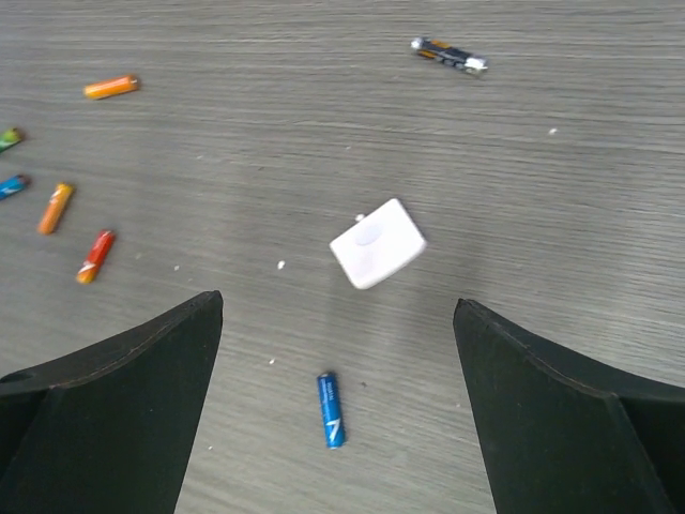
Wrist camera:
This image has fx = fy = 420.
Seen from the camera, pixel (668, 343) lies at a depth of 0.204 metres.
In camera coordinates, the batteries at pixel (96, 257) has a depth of 0.303 metres.
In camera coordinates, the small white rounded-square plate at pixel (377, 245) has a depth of 0.244 metres.
